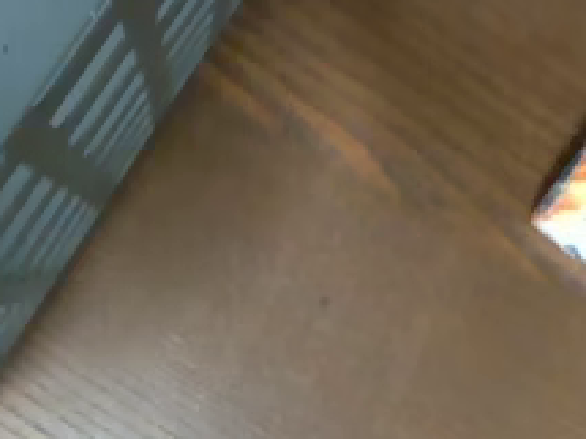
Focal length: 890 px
Question: Does the surface at <1, 91> lie beyond 30 centimetres of the camera? (Y/N)
Answer: N

Question: How far are the surface at <456, 55> and the surface at <295, 222> from each other? Measure in centimetres. Spell it out.
Answer: ten centimetres

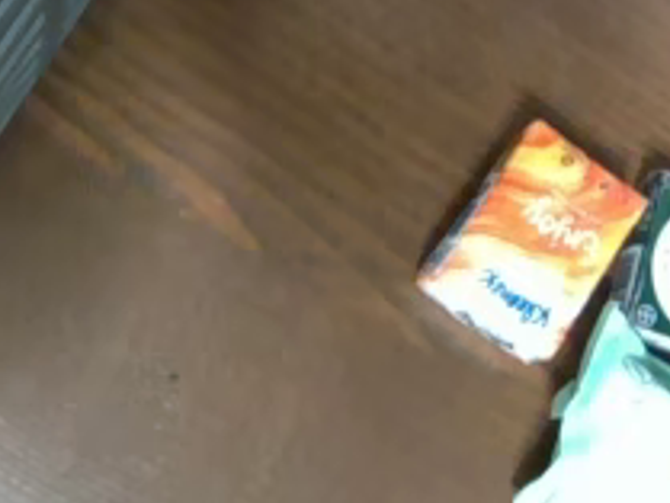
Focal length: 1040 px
Question: Does the surface at <588, 145> lie beyond 94 centimetres of the camera? (Y/N)
Answer: N

Question: How far are the surface at <373, 478> and the surface at <104, 72> from each other? Measure in centimetres. Spell it out.
Answer: eighteen centimetres

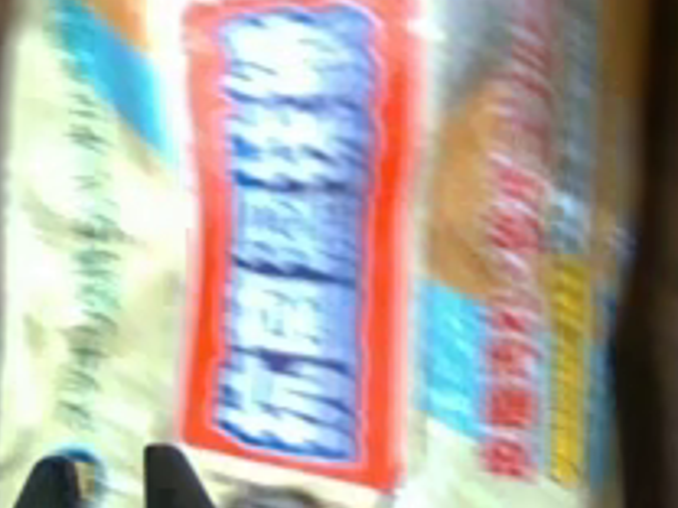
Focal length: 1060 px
Question: Does the surface at <161, 174> lie beyond 10 centimetres of the camera? (Y/N)
Answer: Y

Question: How far are the surface at <487, 395> and the surface at <321, 96> from each other? Measure in centimetres. Spell it out.
Answer: six centimetres

